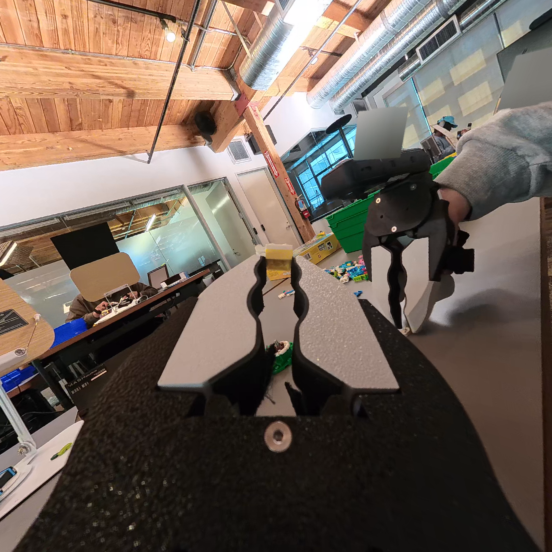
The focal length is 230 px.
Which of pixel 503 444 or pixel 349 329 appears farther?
pixel 503 444

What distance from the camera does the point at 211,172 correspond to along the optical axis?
462.0 centimetres

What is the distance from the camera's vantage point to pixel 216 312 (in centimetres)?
8.7

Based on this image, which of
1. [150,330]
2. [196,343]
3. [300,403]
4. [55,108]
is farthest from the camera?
[55,108]

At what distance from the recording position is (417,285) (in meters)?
0.219

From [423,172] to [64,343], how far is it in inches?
73.46

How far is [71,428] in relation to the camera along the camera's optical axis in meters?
0.422

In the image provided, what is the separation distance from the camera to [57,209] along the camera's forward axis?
10.224ft

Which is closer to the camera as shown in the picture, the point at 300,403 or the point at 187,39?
the point at 300,403

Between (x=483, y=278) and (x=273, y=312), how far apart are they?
362mm

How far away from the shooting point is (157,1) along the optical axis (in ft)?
7.570

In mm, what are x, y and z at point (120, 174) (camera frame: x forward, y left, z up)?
(3638, 2441, 1587)

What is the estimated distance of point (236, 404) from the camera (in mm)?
226

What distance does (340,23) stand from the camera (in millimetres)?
3160

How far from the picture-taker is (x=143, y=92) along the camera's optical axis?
276.6 centimetres

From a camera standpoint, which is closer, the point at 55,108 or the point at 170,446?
the point at 170,446

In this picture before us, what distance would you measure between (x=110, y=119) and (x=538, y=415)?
15.763 feet

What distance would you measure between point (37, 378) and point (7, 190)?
9.644ft

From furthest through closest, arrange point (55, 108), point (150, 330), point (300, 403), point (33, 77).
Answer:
point (55, 108), point (33, 77), point (150, 330), point (300, 403)

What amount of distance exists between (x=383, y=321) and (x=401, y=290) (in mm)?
204

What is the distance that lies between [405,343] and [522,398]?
130 mm

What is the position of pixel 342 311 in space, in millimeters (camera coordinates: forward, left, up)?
(88, -25, -14)

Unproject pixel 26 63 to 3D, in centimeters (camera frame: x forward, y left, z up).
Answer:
(215.5, 231.8, 197.3)
